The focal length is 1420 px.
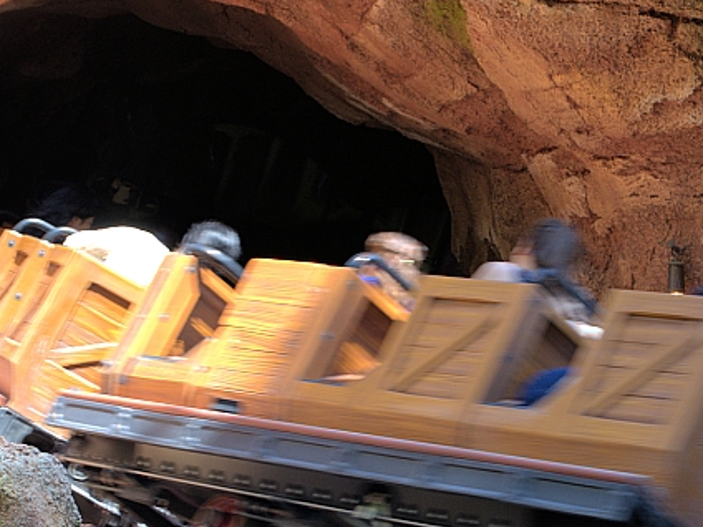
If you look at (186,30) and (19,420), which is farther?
(186,30)

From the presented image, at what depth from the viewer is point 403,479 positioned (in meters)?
5.30

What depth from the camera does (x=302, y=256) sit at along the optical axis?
14614mm

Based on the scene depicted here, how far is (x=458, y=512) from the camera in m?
5.15

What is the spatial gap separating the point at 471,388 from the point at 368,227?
9301 mm

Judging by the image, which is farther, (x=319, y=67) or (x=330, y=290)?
(x=319, y=67)

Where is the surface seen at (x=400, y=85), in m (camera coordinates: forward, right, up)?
(9.80, 0.33, 1.21)

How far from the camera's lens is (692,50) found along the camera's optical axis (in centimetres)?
837

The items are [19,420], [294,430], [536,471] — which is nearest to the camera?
[536,471]

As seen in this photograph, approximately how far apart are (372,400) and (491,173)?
5523 millimetres

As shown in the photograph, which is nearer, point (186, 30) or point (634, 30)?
point (634, 30)

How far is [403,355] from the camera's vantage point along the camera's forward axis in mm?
5796

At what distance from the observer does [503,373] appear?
18.2ft

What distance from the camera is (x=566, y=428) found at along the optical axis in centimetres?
504

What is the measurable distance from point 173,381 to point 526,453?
2246 mm

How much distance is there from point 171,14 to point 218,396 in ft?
18.5

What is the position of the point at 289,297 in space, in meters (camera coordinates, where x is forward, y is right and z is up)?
(6.56, -0.29, -0.16)

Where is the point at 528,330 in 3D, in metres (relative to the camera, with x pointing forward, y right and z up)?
(5.64, 0.70, -0.27)

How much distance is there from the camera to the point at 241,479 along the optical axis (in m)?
6.02

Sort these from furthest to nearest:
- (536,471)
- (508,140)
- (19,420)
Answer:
1. (508,140)
2. (19,420)
3. (536,471)

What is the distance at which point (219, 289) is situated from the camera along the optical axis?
7641 mm

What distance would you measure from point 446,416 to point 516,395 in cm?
33

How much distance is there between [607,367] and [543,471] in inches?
18.7
